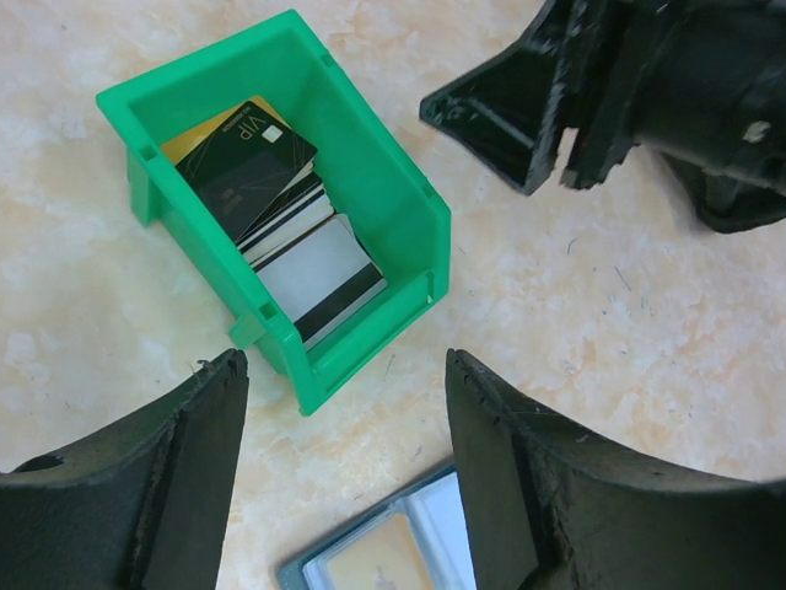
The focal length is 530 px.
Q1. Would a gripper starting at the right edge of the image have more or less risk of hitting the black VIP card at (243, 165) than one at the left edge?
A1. less

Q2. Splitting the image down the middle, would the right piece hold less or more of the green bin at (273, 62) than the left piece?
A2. less

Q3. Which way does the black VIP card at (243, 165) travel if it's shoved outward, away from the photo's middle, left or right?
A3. left

